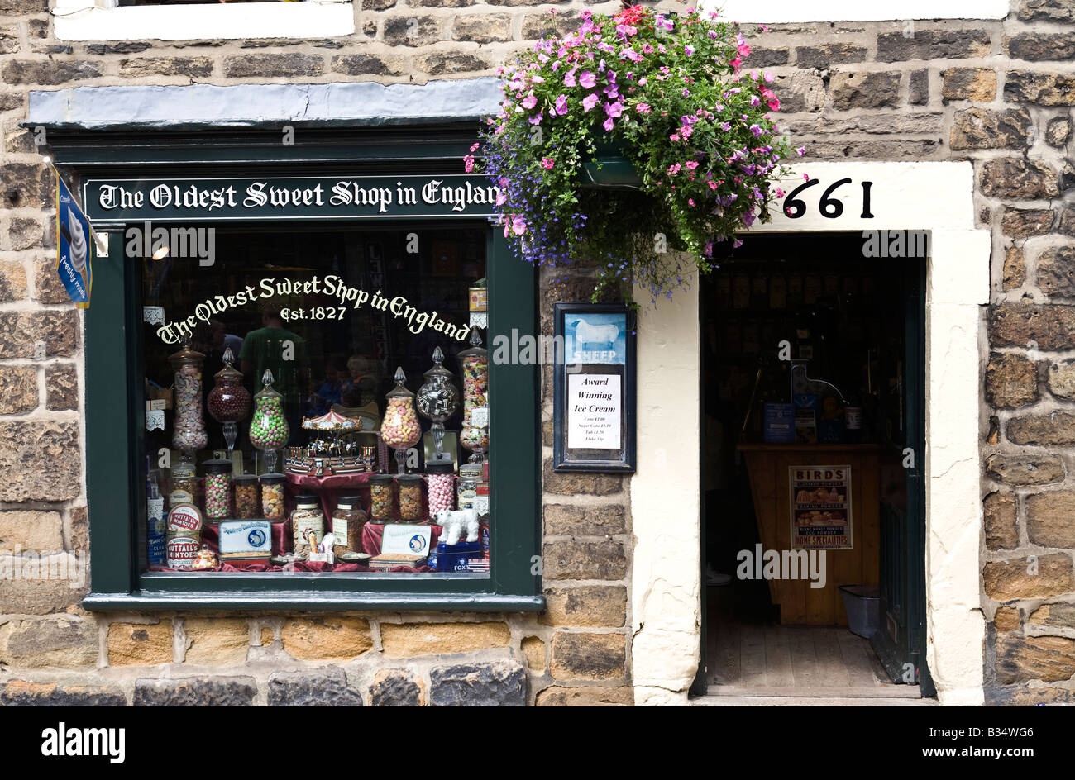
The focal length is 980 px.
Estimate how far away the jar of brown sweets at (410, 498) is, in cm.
501.2
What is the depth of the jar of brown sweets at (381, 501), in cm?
502.7
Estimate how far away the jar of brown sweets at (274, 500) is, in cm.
506.2
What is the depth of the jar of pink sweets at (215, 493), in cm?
509.0
